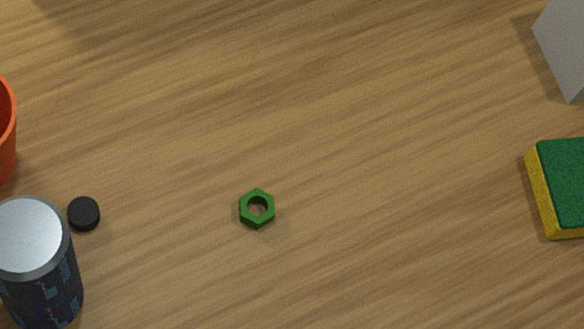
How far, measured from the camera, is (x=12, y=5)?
0.723m

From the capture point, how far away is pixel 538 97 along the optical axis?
0.760 m

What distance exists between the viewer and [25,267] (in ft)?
1.647

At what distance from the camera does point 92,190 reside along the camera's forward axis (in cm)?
66.8

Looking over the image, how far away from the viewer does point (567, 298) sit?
688mm

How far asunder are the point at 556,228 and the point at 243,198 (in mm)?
242

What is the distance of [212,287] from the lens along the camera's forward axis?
2.135ft

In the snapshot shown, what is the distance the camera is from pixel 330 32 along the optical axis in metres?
0.757

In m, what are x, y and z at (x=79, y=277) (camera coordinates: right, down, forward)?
(-0.142, 0.076, 0.592)

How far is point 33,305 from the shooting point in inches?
21.60

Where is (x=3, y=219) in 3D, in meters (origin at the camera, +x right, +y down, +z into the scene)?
(-0.167, 0.032, 0.511)

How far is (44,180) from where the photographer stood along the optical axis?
666 millimetres

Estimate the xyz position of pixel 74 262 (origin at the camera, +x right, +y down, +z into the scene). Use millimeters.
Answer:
(-136, 61, 552)
